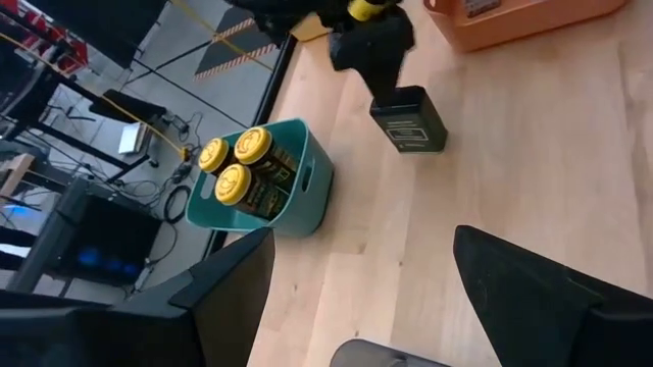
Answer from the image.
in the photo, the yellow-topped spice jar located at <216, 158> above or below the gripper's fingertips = above
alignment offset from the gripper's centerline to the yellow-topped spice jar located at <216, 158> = 0.159 m to the left and 0.058 m down
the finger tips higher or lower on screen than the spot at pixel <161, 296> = higher
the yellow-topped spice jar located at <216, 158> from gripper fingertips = 0.365 m
